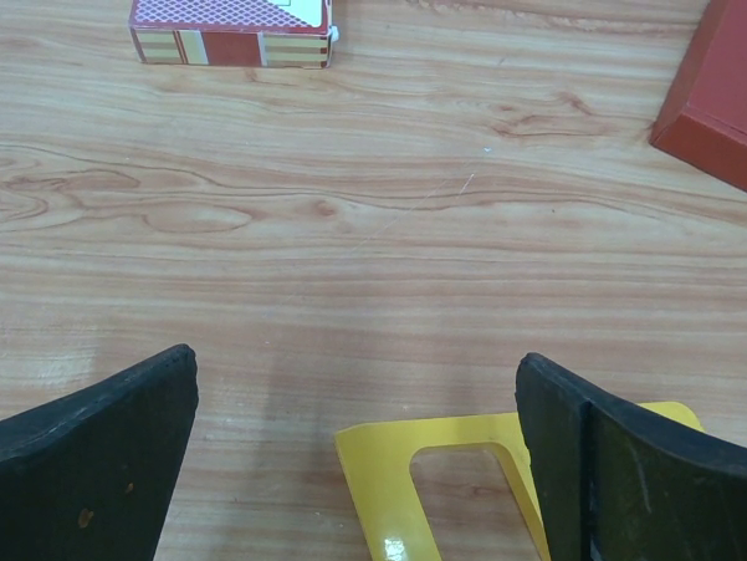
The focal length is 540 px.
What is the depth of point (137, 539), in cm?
11.2
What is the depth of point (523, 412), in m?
0.140
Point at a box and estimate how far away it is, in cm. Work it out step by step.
Location: (187, 31)
Edges: (131, 34), (337, 34)
Size in the image = 337 - 131 = 206 px
Physical size ≈ 9.5 cm
Distance = focal length · physical size / size in the image = 540 · 9.5 / 206 = 24.9 cm
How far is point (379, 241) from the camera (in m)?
0.226
